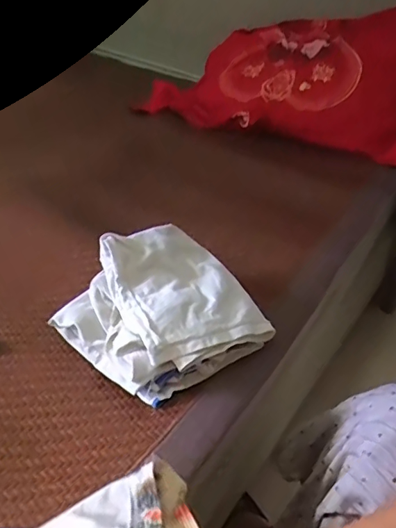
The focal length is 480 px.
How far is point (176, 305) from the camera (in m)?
0.490
